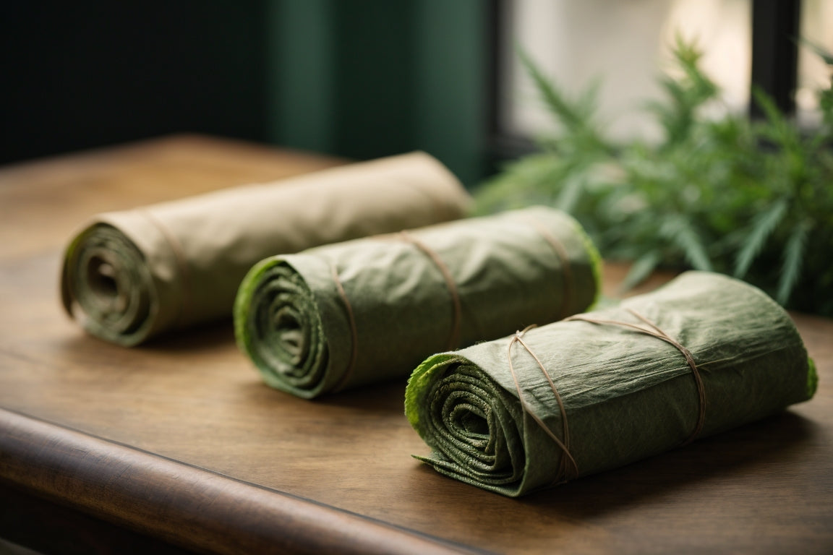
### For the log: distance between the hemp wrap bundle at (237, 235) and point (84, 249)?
about 2.4 in

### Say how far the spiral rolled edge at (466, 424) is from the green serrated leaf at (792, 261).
about 7.8 in

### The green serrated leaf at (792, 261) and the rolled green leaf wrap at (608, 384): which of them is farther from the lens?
the green serrated leaf

